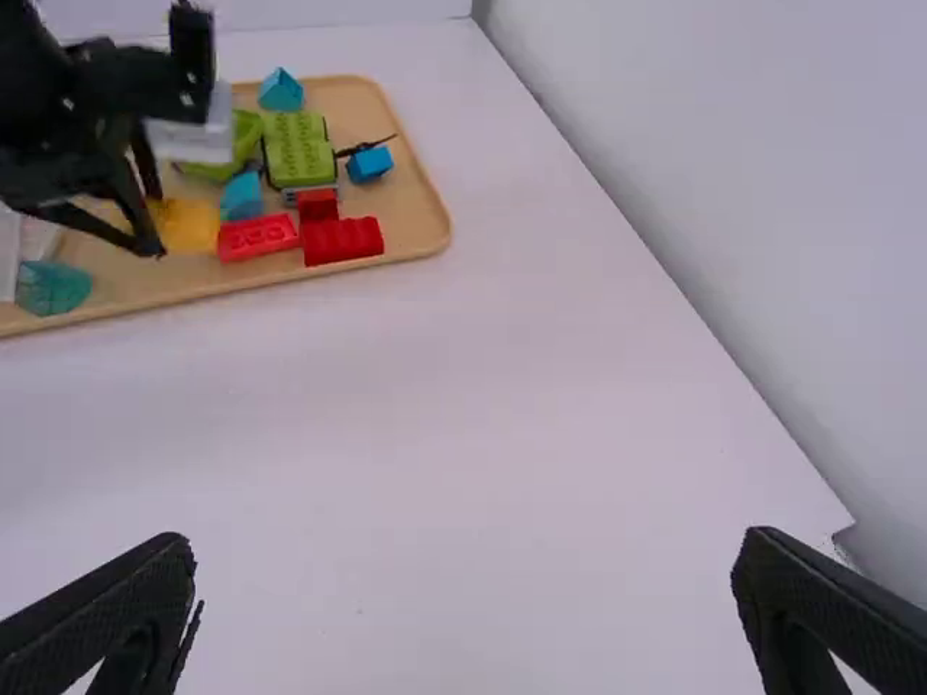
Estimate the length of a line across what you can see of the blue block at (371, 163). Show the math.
Real size ≈ 4.1 cm
Edges: (348, 172), (392, 157)
Size in pixels = √((392 − 348)² + (172 − 157)²) = 46 px
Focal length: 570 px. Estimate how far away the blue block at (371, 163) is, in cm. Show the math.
Distance = focal length × real size ÷ size in pixels = 570 × 4.1 ÷ 46 = 50.8 cm
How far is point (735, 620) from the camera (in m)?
0.350
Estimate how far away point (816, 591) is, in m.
0.074
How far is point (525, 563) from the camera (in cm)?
35.1
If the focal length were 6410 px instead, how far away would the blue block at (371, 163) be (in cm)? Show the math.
Distance = focal length × real size ÷ size in pixels = 6410 × 4.1 ÷ 46 = 571.3 cm
